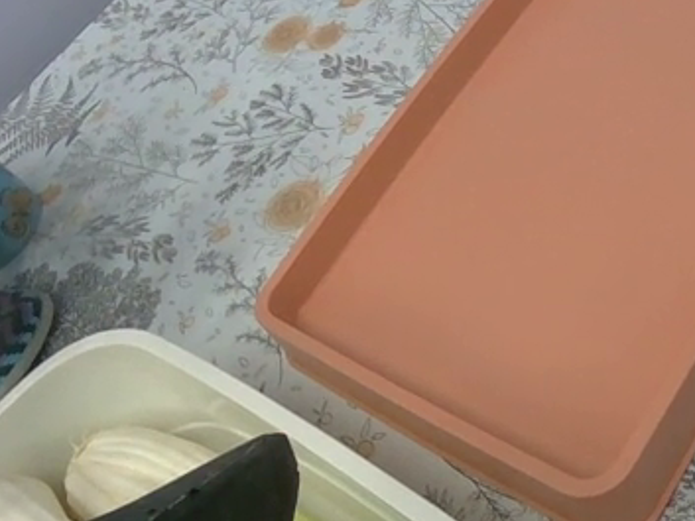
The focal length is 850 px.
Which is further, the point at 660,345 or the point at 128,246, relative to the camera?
the point at 128,246

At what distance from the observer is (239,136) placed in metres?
0.62

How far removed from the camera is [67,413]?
1.430ft

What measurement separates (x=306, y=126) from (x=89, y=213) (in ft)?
0.56

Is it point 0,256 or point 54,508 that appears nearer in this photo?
point 54,508

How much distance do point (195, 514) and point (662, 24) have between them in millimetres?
432

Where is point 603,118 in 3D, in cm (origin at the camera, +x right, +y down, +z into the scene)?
(13.4, -7.5, 43.9)

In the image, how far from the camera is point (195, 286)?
1.790 feet

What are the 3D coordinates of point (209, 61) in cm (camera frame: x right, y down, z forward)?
(-9.8, -14.9, 70.0)

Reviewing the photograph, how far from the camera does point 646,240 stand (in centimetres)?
38.0

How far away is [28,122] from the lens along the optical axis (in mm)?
780

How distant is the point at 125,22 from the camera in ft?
2.65

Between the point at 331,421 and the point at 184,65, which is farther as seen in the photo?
the point at 184,65

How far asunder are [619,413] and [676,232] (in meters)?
0.10

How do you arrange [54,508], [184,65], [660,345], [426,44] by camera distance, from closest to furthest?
[660,345]
[54,508]
[426,44]
[184,65]

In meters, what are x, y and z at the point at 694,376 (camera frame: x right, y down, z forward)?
(0.131, 0.043, 0.303)

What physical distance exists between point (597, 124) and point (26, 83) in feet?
1.97

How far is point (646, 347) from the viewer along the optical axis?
0.35 meters

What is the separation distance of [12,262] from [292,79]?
9.22 inches

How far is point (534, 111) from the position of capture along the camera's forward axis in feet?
1.54

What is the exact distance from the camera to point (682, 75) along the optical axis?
431mm

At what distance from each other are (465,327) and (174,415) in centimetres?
14.6

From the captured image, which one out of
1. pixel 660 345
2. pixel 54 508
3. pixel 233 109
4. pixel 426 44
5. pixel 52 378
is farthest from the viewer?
pixel 233 109
